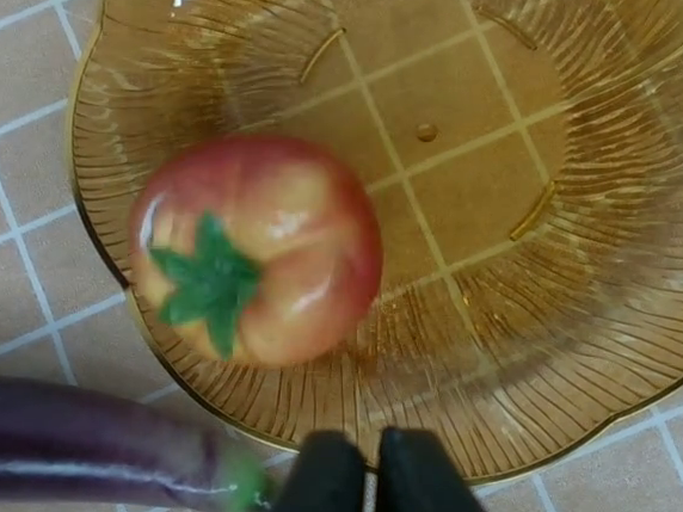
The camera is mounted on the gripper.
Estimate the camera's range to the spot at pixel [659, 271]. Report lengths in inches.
14.9 in

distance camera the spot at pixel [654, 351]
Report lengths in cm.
36.9 cm

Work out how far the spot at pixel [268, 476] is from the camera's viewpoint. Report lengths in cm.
38.3 cm

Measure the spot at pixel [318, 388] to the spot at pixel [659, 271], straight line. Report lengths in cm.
12.7 cm

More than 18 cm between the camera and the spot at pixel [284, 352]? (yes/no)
yes

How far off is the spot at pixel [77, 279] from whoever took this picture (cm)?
40.8 cm

